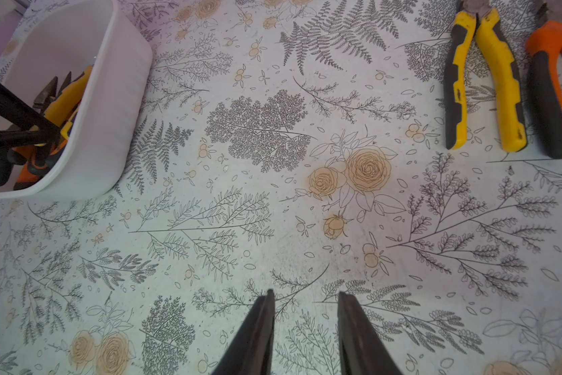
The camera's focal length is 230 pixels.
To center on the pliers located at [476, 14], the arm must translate right.
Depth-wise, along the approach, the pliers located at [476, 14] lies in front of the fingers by 183 mm.
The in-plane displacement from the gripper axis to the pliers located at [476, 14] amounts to 155 mm to the right and 122 mm up.
